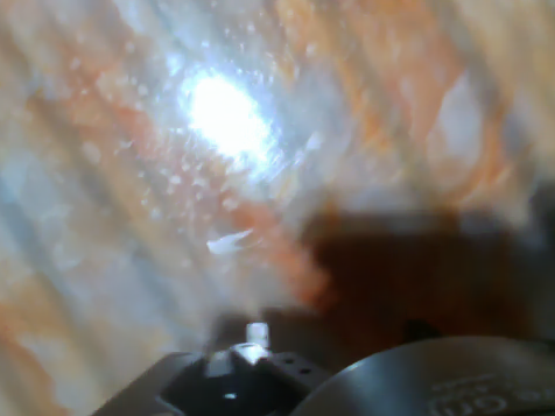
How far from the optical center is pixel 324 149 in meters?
0.258

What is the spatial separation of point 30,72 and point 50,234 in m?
0.080

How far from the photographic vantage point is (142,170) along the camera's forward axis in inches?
10.09

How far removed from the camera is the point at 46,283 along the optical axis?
0.259 metres

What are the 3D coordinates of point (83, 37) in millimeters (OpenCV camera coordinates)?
(-94, -82, 250)

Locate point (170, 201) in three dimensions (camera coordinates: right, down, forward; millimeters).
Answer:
(-53, -3, 258)

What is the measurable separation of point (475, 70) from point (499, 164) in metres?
0.046

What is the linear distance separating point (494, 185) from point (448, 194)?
22 mm

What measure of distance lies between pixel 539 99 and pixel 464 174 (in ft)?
0.158

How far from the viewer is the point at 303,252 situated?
262 millimetres

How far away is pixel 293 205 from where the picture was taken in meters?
0.260

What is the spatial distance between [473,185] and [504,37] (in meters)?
0.070

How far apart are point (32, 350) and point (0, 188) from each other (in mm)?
83

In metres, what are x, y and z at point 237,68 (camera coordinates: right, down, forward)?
(-0.019, -0.067, 0.253)

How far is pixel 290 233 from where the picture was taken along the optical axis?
26.1cm

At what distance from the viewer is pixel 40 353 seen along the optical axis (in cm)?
26.2

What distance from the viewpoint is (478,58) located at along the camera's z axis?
0.255 meters

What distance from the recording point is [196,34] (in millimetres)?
252
